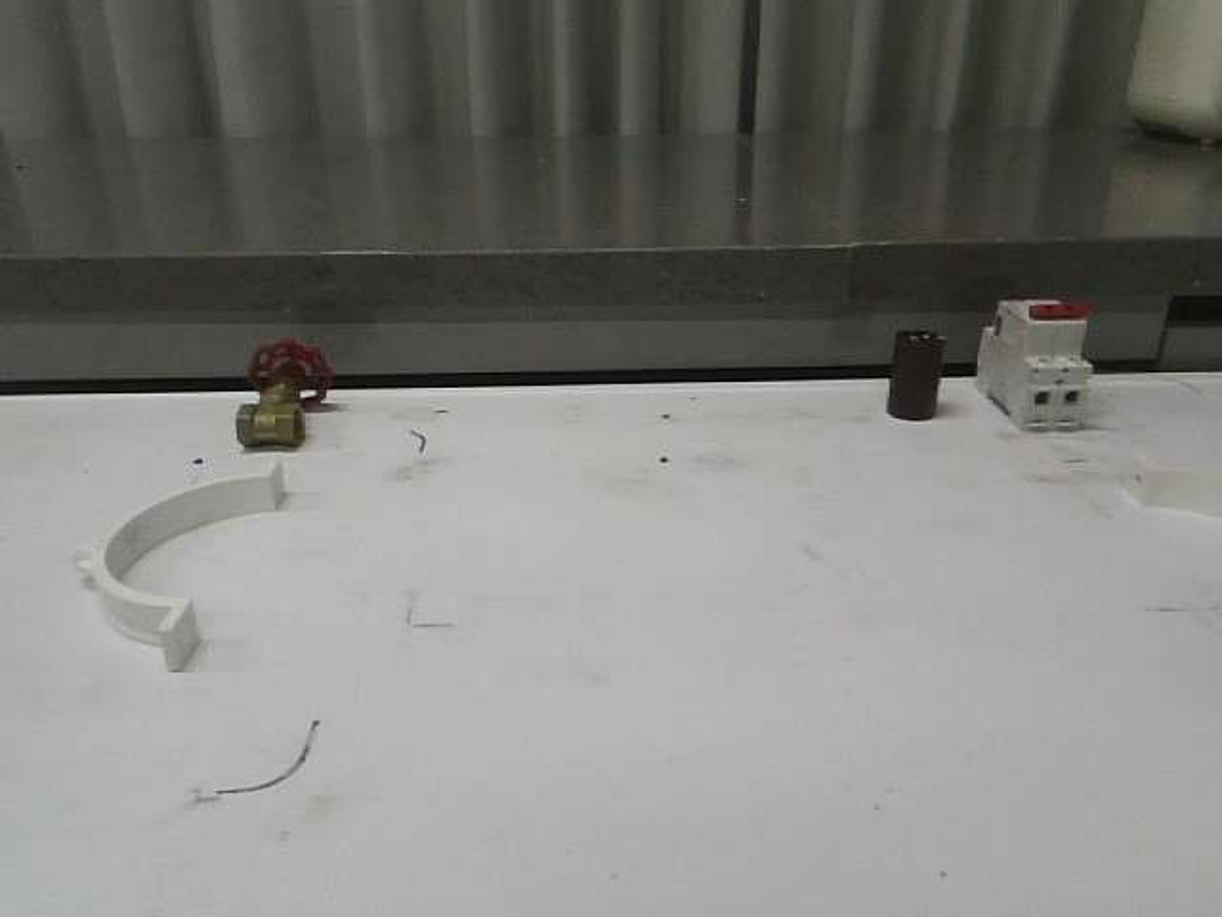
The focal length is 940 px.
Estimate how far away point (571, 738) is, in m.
0.340
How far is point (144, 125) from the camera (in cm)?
120.9
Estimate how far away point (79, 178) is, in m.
1.256
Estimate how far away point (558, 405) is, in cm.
63.2
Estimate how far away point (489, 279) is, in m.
0.621
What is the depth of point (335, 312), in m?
0.633
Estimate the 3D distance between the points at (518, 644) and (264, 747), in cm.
10.5
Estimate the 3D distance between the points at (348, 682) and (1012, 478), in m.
0.369
